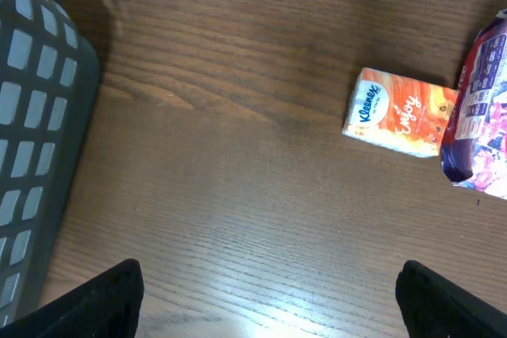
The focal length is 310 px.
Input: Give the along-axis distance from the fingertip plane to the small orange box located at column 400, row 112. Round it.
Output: Around 16 centimetres forward.
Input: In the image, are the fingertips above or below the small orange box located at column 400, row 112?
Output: The fingertips appear below the small orange box located at column 400, row 112 in the image.
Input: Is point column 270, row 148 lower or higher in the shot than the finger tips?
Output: In the shot, point column 270, row 148 appears higher than the finger tips.
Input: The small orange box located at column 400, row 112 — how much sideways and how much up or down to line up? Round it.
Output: The offset is 10 centimetres right and 1 centimetre up.
